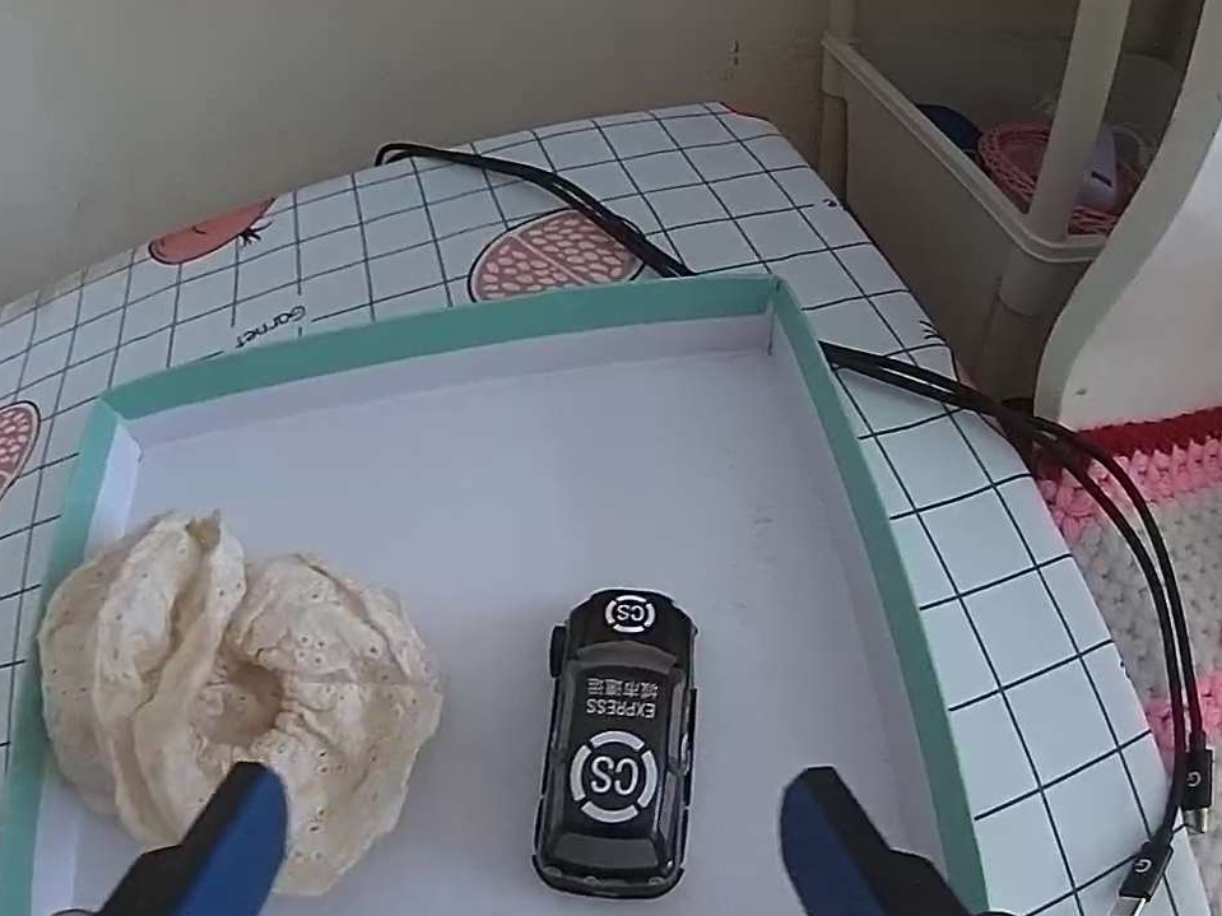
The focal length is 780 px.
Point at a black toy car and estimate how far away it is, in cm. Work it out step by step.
Position in the image: (622, 660)
Endpoints: (605, 895), (630, 590)
Span in the image = √((630 − 605)² + (895 − 590)²) = 306 px
Real span ≈ 7.0 cm
Depth = focal length × real span / span in the image = 780 × 7.0 / 306 = 17.8 cm
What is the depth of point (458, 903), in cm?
17.4
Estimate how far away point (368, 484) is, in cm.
23.9
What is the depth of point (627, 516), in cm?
22.2
